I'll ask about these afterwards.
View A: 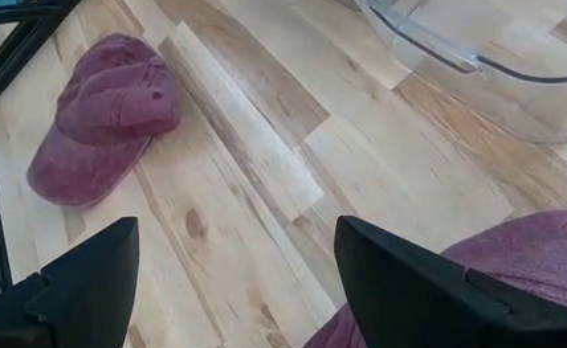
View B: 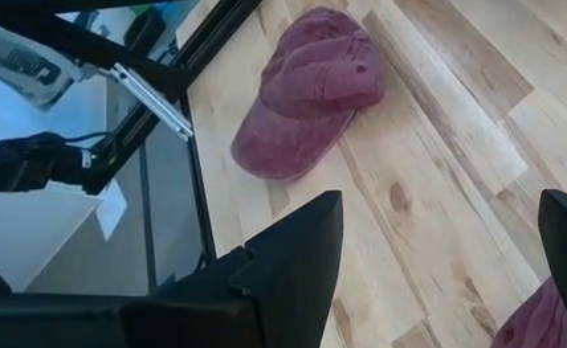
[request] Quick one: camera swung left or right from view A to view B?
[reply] Left.
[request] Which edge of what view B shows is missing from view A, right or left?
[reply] Left.
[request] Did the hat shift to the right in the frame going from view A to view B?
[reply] Yes.
